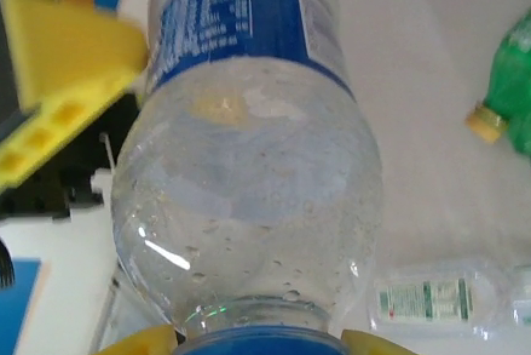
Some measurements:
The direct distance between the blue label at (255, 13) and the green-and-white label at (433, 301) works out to 31cm.
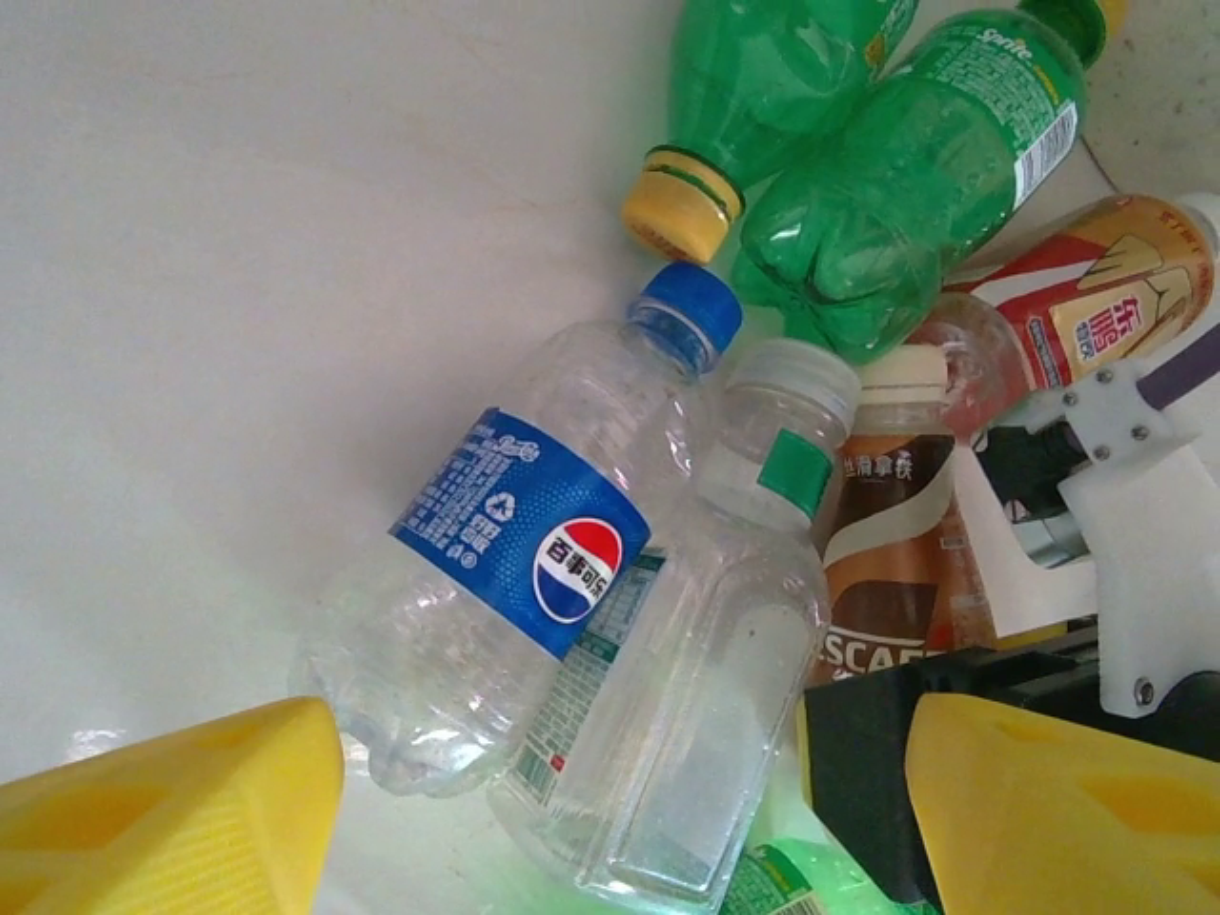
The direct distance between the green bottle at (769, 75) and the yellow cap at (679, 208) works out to 4cm.
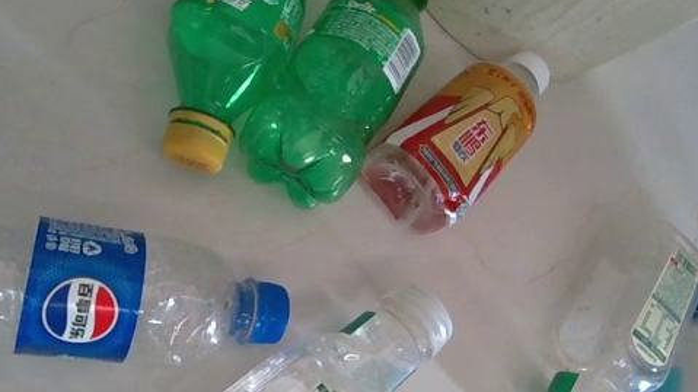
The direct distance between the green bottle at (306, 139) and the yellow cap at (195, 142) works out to 5cm.
